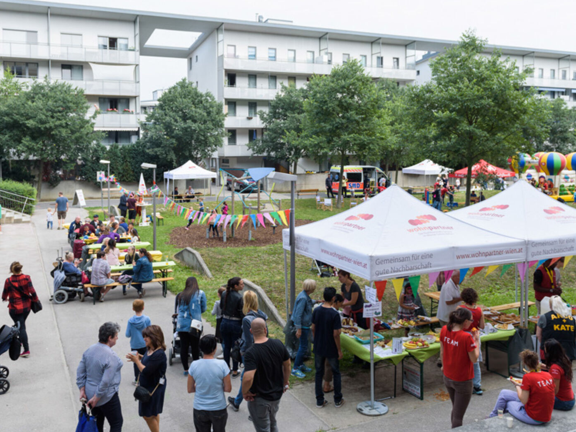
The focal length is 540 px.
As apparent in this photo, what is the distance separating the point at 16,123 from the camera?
1435 inches

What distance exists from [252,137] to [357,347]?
46.2m

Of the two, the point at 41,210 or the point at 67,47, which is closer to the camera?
the point at 41,210

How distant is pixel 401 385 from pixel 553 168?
38404 mm

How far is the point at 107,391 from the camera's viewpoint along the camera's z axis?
19.5 ft

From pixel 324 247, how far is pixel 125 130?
4159 cm

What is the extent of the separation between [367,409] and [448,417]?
3.61 ft

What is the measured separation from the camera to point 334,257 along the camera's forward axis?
8.61m

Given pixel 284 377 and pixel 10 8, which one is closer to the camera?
pixel 284 377

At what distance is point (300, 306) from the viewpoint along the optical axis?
8284mm

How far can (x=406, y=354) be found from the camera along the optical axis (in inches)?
318

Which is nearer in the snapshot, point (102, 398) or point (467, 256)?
point (102, 398)

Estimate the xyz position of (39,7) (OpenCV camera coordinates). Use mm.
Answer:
(-19974, -16757, 43304)

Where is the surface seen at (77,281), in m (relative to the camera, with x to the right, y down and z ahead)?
(-5.30, 1.66, 13.57)

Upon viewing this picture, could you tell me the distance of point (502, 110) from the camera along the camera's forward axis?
24584 mm

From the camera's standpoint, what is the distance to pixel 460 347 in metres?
6.41

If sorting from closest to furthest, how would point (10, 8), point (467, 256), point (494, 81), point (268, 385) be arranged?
1. point (268, 385)
2. point (467, 256)
3. point (494, 81)
4. point (10, 8)

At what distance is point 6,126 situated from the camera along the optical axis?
36.6m

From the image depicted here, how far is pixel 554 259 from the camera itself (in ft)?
34.2

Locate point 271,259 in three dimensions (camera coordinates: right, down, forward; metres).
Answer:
(-0.53, 1.42, 17.43)

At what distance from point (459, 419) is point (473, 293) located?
198cm

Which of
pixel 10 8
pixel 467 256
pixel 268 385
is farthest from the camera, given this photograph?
pixel 10 8

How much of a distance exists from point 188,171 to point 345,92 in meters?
11.0
